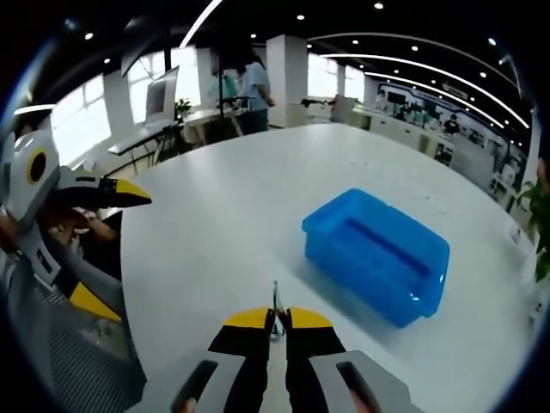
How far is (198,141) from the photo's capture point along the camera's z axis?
252.8cm

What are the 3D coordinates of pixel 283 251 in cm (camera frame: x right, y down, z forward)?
(0.7, 4.1, 23.0)

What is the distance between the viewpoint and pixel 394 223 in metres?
0.21

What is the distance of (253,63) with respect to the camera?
1.40m

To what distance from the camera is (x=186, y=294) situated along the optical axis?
178mm

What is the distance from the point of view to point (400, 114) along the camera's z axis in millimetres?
3299

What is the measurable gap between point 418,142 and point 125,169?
511.8 centimetres

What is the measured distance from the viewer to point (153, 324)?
0.14m

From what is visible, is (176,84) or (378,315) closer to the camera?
(378,315)

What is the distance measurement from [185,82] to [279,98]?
84.05 inches

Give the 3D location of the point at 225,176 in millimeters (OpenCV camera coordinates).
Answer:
(-119, -97, 400)

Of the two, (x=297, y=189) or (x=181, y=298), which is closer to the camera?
(x=181, y=298)

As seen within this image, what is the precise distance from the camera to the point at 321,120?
7.183 feet

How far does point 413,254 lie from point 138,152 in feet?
15.05

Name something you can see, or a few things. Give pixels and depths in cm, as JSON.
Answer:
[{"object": "blue container", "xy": [378, 248], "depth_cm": 22.3}]

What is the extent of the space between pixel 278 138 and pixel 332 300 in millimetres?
608

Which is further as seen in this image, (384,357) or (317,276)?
(317,276)

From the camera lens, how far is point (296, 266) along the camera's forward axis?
0.21m
